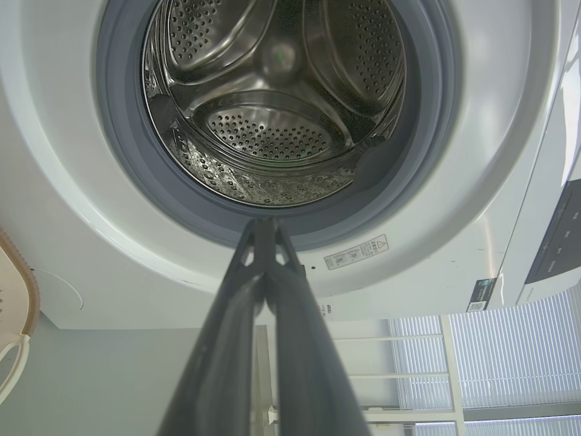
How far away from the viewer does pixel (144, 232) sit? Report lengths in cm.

Relative to the camera, pixel (144, 232) sits at a depth of 37.6 cm.

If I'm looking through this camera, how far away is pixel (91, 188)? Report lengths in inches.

Pixel (91, 188) lies at roughly 13.3 in from the camera.

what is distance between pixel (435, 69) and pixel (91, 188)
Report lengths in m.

distance from pixel (435, 69) to pixel (91, 188) is roughly 0.381 m

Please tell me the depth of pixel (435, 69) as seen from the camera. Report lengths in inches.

Along the camera's viewing axis, pixel (435, 69) is 10.0 in out.

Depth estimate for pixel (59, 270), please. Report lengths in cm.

The distance between the lens and pixel (59, 270) is 40.2 cm.

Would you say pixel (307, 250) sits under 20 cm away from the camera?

No

